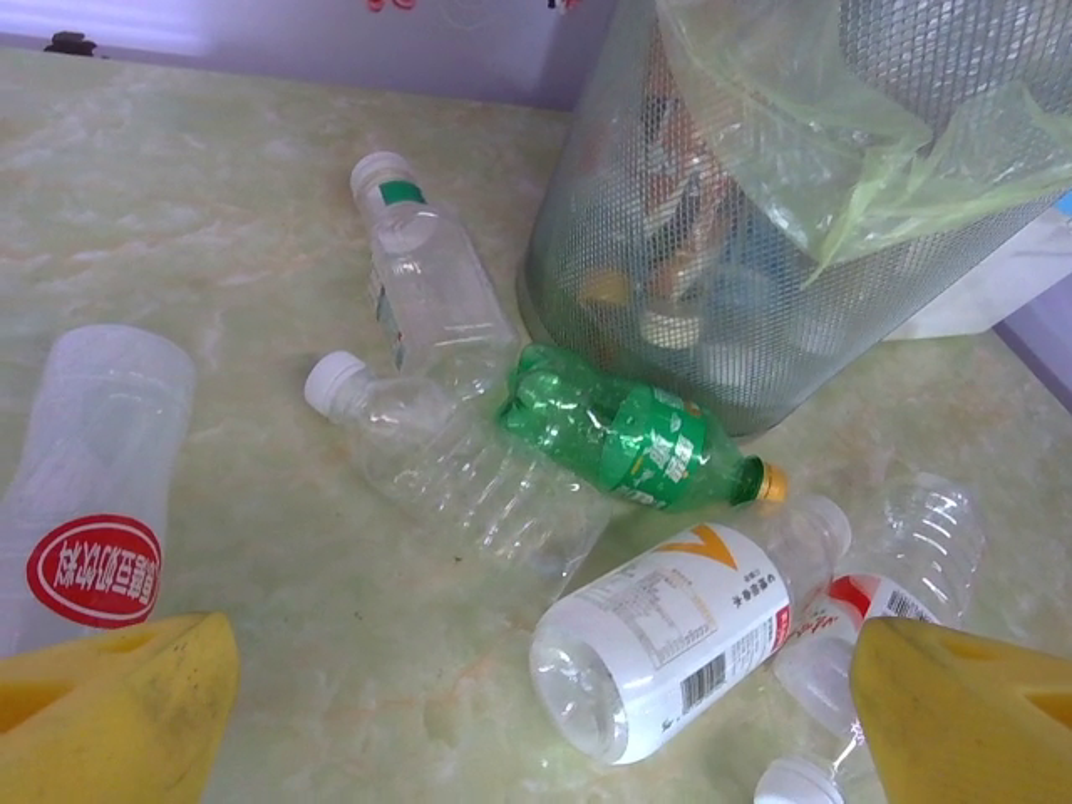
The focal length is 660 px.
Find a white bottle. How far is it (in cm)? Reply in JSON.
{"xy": [84, 510], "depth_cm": 22.1}
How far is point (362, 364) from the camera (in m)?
0.329
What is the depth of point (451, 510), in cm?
32.1
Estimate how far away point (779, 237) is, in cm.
28.2
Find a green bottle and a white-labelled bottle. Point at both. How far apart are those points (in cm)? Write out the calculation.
Green bottle: at (645, 444), depth ≈ 32.4 cm
White-labelled bottle: at (441, 317), depth ≈ 33.2 cm
Difference in the image plane ≈ 12.0 cm
Depth difference = 33.2 − 32.4 = 0.8 cm
Total distance = √(difference in the image plane² + depth difference²) = √(12.0² + 0.8²) = 12.0 cm
